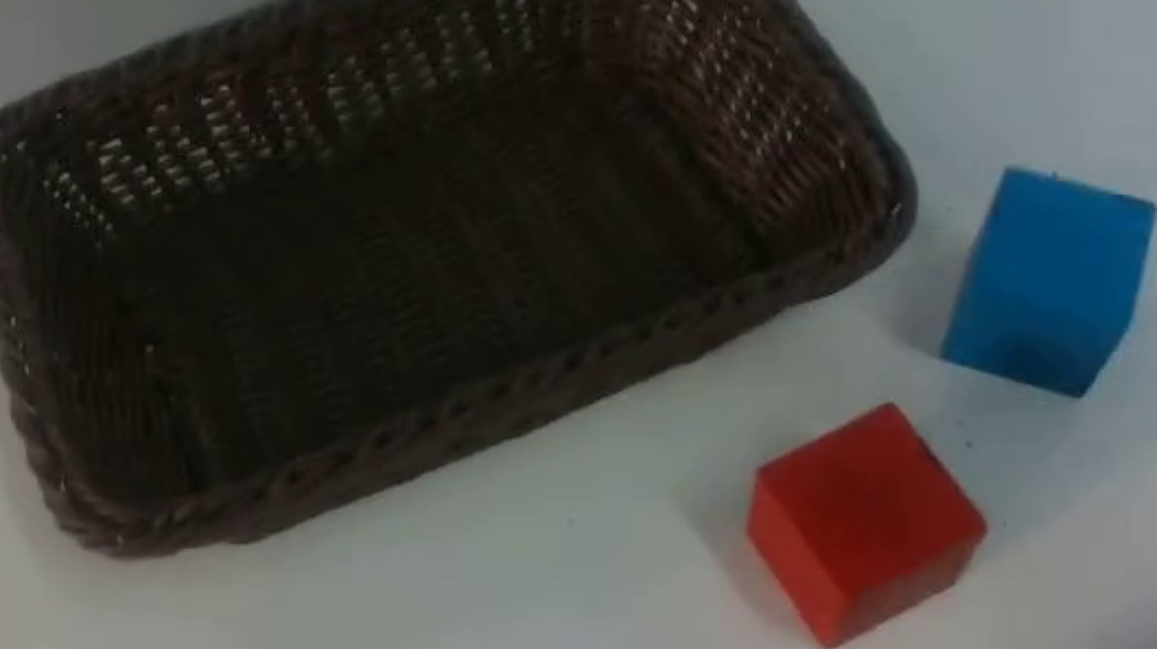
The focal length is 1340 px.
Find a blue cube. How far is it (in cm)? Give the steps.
Pixel: (1053, 282)
Opposite edges: (1023, 380), (1081, 183)
Apparent span = √((1081 − 1023)² + (380 − 183)²) = 205 px
Physical span ≈ 6.7 cm
Distance = focal length × physical span / apparent span = 1340 × 6.7 / 205 = 43.8 cm
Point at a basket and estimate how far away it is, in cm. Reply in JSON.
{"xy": [305, 252], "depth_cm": 51.0}
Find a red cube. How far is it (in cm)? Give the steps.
Pixel: (862, 525)
Opposite edges: (773, 571), (951, 477)
Apparent span = √((951 − 773)² + (571 − 477)²) = 201 px
Physical span ≈ 6.3 cm
Distance = focal length × physical span / apparent span = 1340 × 6.3 / 201 = 42.0 cm
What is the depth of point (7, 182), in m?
0.471
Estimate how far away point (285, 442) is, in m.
0.471
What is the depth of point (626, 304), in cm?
48.4
